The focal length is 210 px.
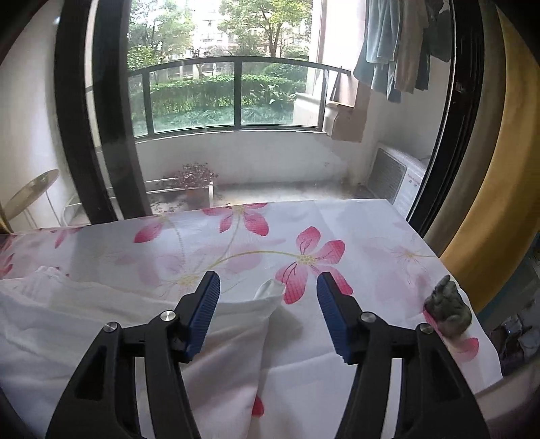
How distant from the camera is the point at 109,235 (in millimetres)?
253

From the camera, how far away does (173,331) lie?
2.85 inches

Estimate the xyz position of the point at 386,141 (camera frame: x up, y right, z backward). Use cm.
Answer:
(70.6, 99.1, -144.9)

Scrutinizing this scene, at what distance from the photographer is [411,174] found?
1.223 meters

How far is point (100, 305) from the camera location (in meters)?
0.167

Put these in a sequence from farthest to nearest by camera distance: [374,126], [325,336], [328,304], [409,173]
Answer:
[374,126] > [409,173] > [325,336] > [328,304]

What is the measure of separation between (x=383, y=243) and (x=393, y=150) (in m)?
1.595

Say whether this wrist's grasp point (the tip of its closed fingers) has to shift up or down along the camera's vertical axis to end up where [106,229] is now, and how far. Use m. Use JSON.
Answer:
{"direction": "up", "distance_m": 0.030}

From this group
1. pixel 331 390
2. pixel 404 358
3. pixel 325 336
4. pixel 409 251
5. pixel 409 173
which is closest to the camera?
pixel 404 358

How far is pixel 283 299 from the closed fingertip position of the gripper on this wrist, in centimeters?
7.3

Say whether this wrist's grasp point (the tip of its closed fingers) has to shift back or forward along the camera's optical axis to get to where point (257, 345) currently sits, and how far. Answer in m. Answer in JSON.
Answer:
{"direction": "forward", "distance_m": 0.023}

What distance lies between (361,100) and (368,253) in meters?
1.667

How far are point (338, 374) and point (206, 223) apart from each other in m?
0.240

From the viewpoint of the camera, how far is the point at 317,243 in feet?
0.823

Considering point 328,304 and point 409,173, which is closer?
point 328,304

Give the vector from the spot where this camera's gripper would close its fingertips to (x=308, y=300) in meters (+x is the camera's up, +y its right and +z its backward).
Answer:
(-0.036, 0.038, -0.062)

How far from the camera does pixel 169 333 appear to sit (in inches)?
2.73

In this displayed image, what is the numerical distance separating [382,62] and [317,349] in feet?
3.760

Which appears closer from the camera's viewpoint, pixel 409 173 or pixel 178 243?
pixel 178 243

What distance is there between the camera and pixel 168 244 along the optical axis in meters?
0.246

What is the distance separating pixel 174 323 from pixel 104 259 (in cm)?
23.3

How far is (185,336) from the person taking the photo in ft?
0.236

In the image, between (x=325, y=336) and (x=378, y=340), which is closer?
(x=378, y=340)

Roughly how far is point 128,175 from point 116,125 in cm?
9.6

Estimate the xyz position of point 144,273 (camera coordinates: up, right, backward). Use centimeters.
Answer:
(-5.6, -14.5, -20.8)

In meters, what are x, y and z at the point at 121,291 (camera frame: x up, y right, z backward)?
(-0.075, -0.167, -0.185)

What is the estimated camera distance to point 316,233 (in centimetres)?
26.5
